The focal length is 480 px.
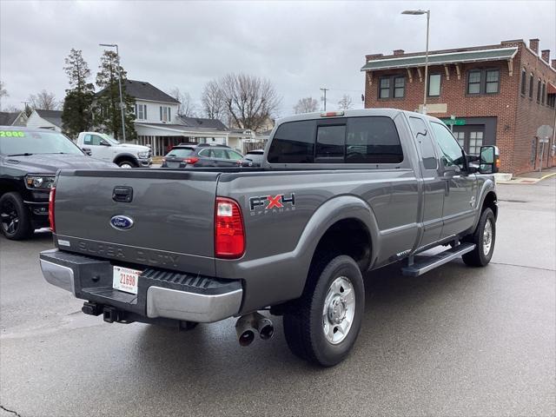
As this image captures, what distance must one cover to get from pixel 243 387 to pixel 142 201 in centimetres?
146

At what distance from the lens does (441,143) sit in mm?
5324

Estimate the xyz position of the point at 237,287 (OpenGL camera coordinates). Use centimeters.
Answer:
(-23, -45, -272)

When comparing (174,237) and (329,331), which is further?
(329,331)

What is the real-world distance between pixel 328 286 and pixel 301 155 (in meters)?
2.19

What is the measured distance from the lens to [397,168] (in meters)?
4.48

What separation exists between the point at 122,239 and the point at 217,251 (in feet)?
2.50

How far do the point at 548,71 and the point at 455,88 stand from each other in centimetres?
1129

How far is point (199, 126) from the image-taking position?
2448 inches

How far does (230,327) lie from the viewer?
14.3ft

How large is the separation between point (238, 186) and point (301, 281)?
0.83m

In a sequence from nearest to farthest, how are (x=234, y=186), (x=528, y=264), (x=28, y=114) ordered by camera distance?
(x=234, y=186) < (x=528, y=264) < (x=28, y=114)

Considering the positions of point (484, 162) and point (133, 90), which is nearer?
point (484, 162)

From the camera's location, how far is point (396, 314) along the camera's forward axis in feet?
15.6

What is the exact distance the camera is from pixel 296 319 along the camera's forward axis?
329 centimetres

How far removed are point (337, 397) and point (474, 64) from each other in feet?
91.0

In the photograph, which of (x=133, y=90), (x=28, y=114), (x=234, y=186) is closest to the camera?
(x=234, y=186)

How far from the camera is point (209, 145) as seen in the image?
21.2 meters

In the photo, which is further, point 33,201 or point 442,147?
point 33,201

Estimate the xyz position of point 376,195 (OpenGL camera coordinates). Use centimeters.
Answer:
(80, 11, -384)

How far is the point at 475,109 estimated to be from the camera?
27.2 m

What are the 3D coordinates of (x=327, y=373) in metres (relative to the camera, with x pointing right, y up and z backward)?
(0.37, -1.21, -3.48)

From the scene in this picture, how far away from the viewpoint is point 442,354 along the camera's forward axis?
3.82m
